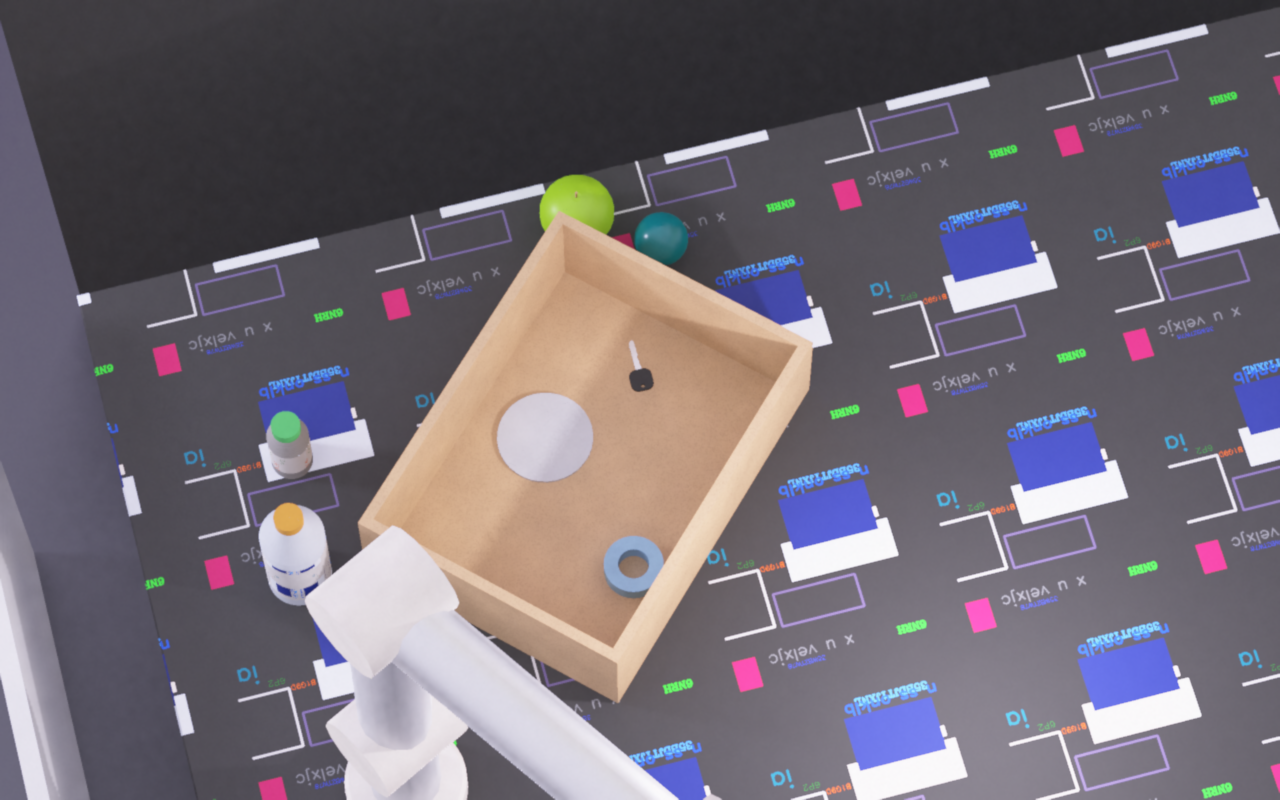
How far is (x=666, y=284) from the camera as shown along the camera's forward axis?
446.9 centimetres

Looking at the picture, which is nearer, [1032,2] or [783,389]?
[783,389]

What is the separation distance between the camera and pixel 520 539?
14.654 feet

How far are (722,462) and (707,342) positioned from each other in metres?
0.13

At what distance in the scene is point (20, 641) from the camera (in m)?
4.41

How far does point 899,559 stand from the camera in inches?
175.60

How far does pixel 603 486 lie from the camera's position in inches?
176.76

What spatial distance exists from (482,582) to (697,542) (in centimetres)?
22.4

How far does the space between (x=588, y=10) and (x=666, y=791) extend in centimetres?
132.6

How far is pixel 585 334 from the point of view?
455.8 centimetres

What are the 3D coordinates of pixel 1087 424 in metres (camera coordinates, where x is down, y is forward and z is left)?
(0.026, 4.519, -0.466)

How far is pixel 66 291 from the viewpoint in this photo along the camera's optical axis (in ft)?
17.50

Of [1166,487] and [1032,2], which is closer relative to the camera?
[1166,487]

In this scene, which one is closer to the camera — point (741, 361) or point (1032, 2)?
point (741, 361)

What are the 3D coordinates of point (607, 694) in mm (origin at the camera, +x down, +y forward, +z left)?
(298, 4393, 33)

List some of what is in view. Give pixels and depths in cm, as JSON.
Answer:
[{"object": "key", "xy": [639, 373], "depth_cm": 453.6}]

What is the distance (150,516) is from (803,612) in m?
0.68

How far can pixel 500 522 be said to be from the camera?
4474mm
